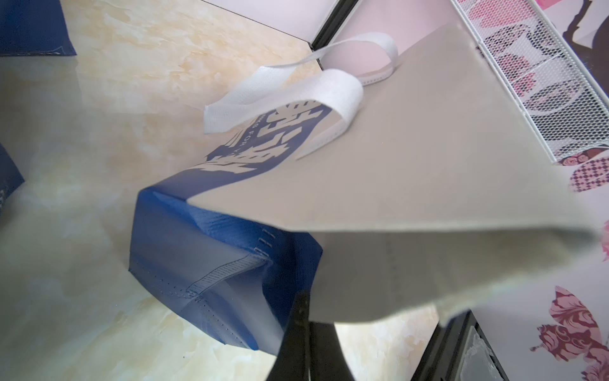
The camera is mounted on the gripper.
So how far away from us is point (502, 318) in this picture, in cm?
45.4 centimeters

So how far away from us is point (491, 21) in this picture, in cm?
39.2 centimeters

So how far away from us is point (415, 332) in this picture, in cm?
36.3 centimeters

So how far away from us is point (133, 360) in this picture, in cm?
16.9 centimeters

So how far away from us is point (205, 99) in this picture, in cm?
31.4 centimeters

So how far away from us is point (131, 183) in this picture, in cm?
21.7 centimeters

